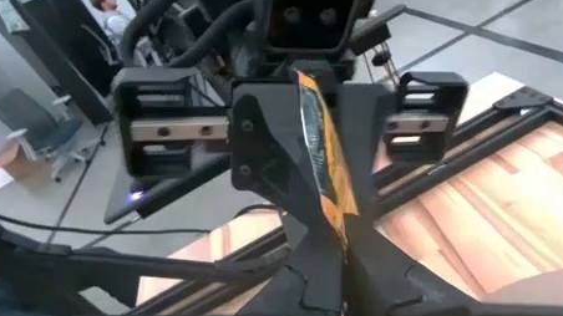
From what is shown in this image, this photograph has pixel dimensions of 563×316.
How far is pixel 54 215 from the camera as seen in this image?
11.424 feet

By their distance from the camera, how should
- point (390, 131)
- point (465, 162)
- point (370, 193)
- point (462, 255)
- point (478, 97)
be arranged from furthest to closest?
point (478, 97) → point (465, 162) → point (462, 255) → point (390, 131) → point (370, 193)

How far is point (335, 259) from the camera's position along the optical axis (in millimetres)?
77

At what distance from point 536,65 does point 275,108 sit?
2379 mm

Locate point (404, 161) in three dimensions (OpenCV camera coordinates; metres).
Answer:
(0.076, 0.002, 0.246)

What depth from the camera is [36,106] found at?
4504 millimetres

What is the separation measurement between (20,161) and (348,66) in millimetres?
5289

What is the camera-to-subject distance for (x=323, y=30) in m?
0.207

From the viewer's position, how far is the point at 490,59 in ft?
7.658

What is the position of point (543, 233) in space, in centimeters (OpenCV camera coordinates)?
(29.8, 8.6, 44.2)

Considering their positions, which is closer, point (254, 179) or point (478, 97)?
point (254, 179)

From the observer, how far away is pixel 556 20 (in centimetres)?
231.4

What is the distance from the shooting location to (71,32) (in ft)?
15.471

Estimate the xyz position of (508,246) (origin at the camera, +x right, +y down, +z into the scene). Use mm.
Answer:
(262, 102, 450)

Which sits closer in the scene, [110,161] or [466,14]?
[466,14]

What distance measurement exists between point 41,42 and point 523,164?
5056 millimetres

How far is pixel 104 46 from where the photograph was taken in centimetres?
499.1

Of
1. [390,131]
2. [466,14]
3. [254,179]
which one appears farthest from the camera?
[466,14]

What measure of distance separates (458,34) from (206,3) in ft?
9.550

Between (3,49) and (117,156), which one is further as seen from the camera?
(3,49)

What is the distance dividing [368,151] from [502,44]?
2.670 meters

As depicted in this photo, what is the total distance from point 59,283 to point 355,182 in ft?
1.682

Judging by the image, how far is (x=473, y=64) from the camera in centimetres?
237.3
